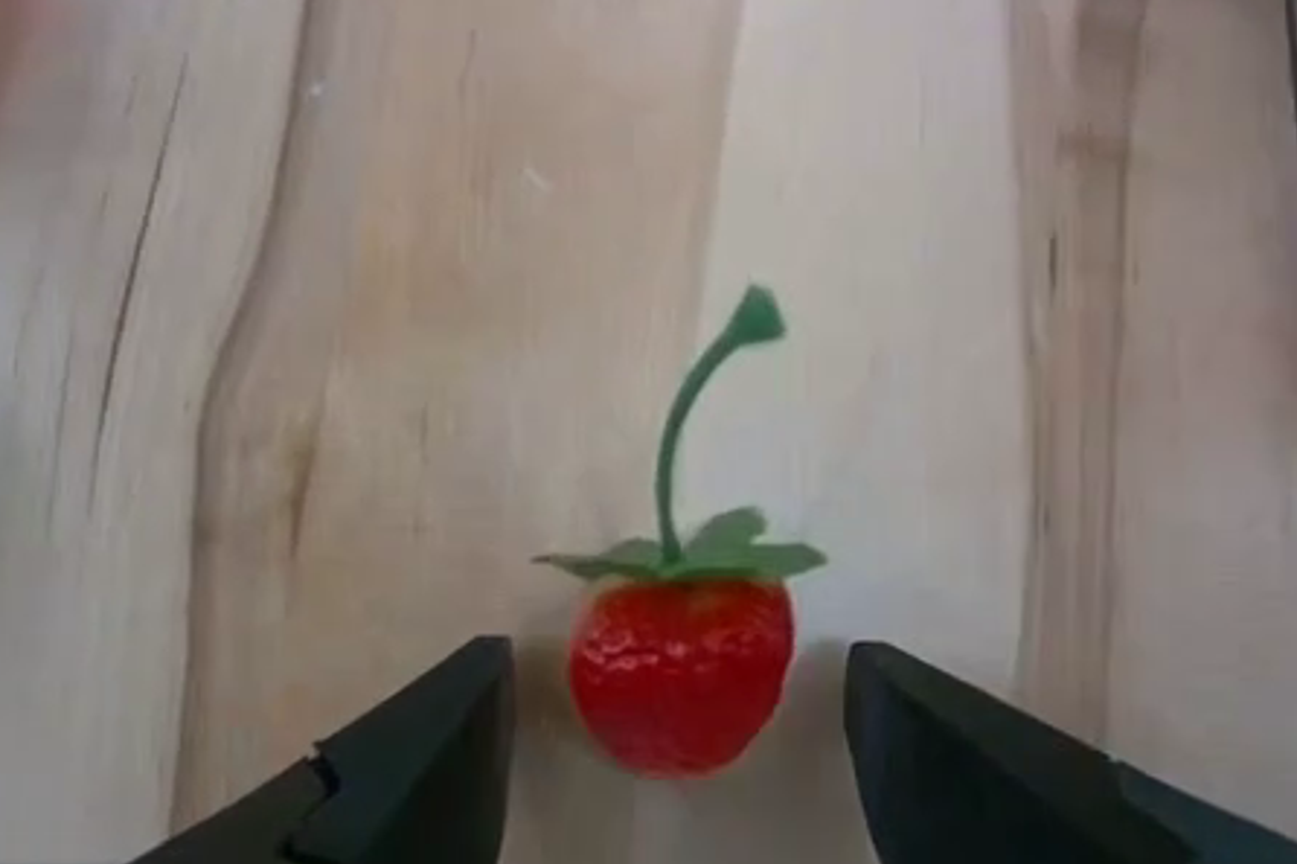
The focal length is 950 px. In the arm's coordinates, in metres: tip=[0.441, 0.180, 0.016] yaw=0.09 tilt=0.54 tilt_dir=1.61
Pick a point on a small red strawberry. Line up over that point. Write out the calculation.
Small red strawberry: pixel (679, 673)
Going straight down, the gripper lands at: (682, 679)
Offset right in the image ≈ -0.002 m
Offset up in the image ≈ 0.000 m
Image right, in the arm's axes = (cos(yaw), sin(yaw)) = (cos(0.09), sin(0.09)) = (0.996, 0.090)
Image up, in the arm's axes = (-sin(yaw), cos(yaw)) = (-0.090, 0.996)
Move = offset right × image right + offset up × image up = -0.002 × (0.996, 0.090) + 0.000 × (-0.090, 0.996) = (-0.002, 0.000) m
Goal = tip + move = (0.441, 0.180) + (-0.002, 0.000) = (0.439, 0.180) m
Length of the move = √((-0.002)² + 0.000²) = 0.002 m
Already lined up (within 0.02 m)? 0.002 < 0.02, so yes
